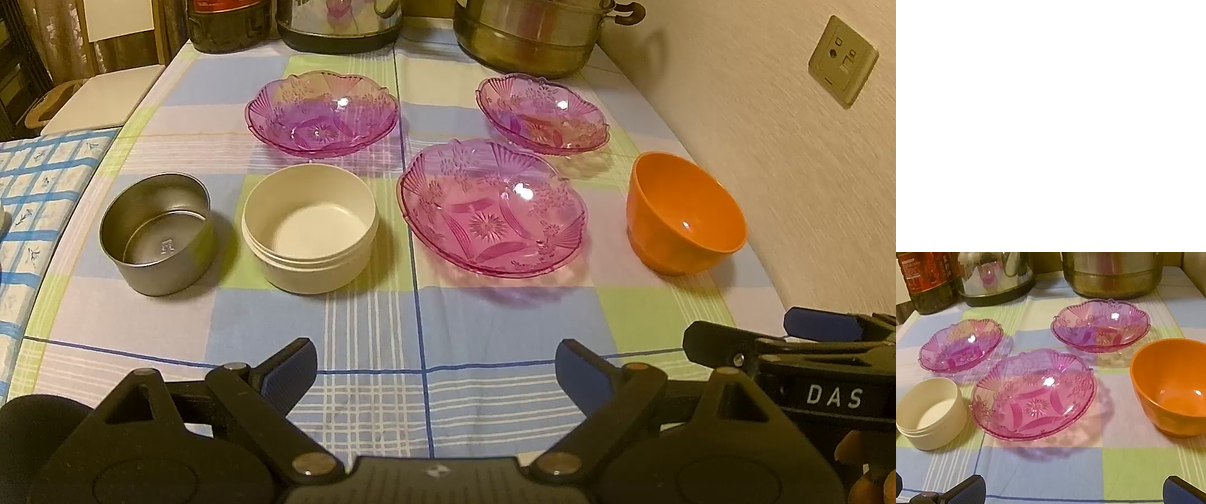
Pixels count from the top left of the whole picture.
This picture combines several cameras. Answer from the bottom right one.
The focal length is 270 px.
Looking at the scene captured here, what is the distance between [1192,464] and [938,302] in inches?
29.39

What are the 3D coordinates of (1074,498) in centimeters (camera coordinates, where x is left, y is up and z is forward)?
(-2.6, -13.5, 29.1)

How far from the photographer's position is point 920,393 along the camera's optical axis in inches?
17.16

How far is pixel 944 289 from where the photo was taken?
0.732m

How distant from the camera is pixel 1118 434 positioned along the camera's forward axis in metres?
0.350

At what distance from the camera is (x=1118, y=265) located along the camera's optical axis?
559mm

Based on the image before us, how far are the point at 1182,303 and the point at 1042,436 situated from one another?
0.486 metres

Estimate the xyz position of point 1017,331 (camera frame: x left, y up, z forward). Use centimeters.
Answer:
(7.2, 10.2, 59.1)

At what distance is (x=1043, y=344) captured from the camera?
0.536 metres

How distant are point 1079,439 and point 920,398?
27.8cm

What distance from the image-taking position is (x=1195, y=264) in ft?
2.186

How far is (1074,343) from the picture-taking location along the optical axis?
495 mm

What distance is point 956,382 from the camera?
50.0cm

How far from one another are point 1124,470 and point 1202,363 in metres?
0.188

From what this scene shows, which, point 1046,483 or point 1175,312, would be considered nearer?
point 1046,483

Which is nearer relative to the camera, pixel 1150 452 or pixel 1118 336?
pixel 1150 452

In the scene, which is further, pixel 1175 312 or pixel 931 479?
pixel 1175 312

